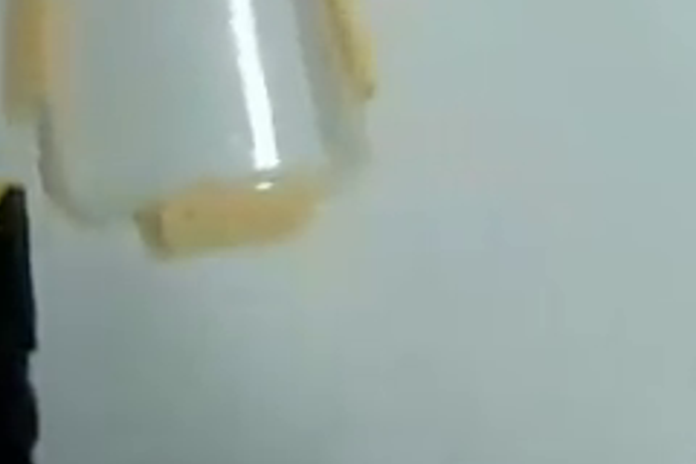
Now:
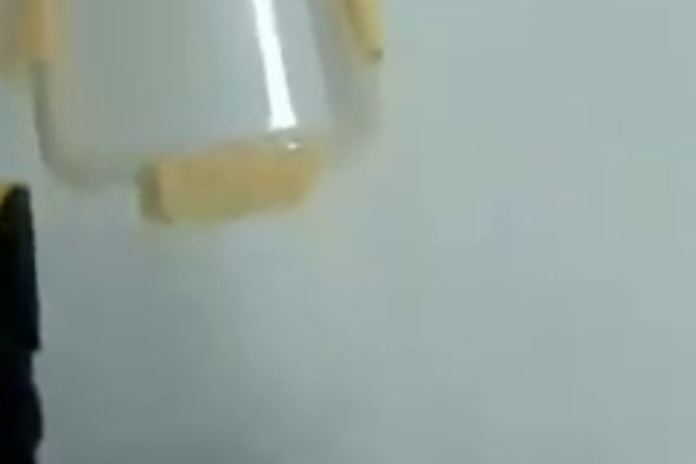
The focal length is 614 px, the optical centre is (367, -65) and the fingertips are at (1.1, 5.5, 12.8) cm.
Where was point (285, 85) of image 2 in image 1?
[272, 120]
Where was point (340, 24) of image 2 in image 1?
[332, 61]
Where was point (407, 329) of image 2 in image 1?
[400, 351]
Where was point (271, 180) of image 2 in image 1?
[268, 213]
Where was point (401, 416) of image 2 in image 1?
[395, 432]
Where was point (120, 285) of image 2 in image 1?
[122, 315]
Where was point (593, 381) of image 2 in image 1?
[582, 397]
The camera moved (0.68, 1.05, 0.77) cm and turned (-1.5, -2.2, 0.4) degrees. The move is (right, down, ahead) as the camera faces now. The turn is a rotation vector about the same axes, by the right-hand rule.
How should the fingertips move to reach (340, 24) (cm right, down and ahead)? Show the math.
In image 1: (332, 61)
Lens distortion: small
Without the rotation = (332, 61) rotated by (1.5, 2.2, -0.4) degrees = (357, 44)
Parallax in y = 44 - 24 = 20 px
Pixels from centre = 44 - (-65) = 109 px
Depth = (focal length × move down - pixels from centre × move ahead) / parallax = (614 × 1.05 - 109 × 0.77) / 20 = (644.7 - 83.93) / 20 = 560.77 / 20 = 28.0 cm
Right of the camera = (x - centre x) × depth / focal length = (340 - 367) × 28.0 / 614 = -1.2 cm
Down from the camera = (y - centre y) × depth / focal length = (24 - (-65)) × 28.0 / 614 = 4.1 cm
From the fingertips = (right, down, depth) - fingertips = (-1.2, 4.1, 28.0) - (1.1, 5.5, 12.8) = (-2.3, -1.4, 15.2) cm
Would the fingertips close on that exact spot? no
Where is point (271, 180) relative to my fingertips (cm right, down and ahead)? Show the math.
In image 1: (268, 213)
Lens distortion: too large to triangulate
Depth by eye ≈ 22.5 cm
Right of the camera ≈ -3.8 cm
Down from the camera ≈ 9.6 cm
From the fingertips = (right, down, depth) - fingertips = (-3.8, 9.6, 22.5) - (1.1, 5.5, 12.8) = (-4.9, 4.1, 9.7) cm
Would the fingertips close on that exact spot? no
